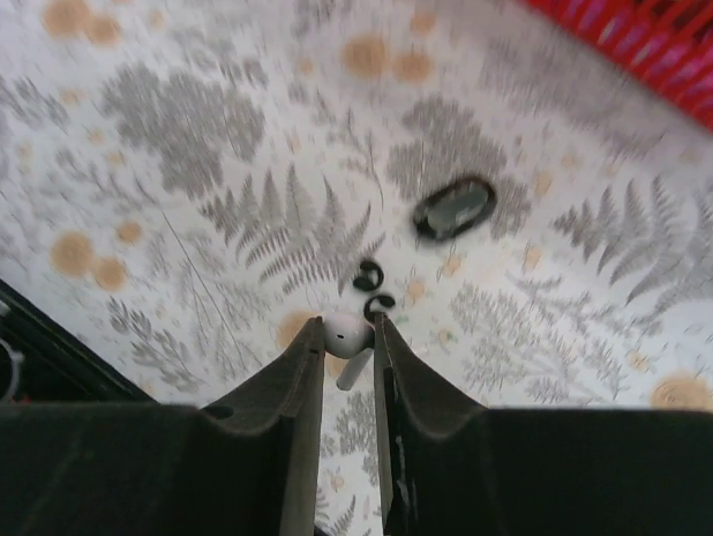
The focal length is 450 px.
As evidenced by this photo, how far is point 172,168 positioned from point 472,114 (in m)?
0.26

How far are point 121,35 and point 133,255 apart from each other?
201 mm

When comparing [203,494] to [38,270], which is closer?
[203,494]

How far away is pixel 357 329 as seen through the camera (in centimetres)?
14.2

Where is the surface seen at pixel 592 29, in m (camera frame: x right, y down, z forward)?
(0.176, -0.177, 0.335)

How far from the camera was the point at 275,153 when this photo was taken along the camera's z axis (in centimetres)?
38.0

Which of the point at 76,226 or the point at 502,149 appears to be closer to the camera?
the point at 502,149

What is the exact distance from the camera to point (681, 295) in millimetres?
339

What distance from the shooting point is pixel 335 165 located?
1.226ft

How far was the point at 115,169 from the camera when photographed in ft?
1.29

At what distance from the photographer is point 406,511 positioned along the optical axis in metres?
0.06

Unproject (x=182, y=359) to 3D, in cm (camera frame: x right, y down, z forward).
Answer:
(-14.4, 7.6, 37.3)

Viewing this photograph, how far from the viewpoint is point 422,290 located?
358 millimetres

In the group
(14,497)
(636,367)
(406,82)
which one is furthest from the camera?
(406,82)

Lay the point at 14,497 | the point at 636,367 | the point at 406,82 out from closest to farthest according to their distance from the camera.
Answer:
the point at 14,497 < the point at 636,367 < the point at 406,82

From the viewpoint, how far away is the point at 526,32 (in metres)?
0.37

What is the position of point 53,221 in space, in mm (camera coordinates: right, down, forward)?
(-267, -41, 395)

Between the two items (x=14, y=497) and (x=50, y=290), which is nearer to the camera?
(x=14, y=497)

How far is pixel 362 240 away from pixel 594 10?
9.17 inches

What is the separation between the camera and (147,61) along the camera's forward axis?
0.40 metres

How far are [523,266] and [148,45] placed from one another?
374mm

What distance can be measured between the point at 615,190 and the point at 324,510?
337mm

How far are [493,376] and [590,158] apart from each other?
186 mm
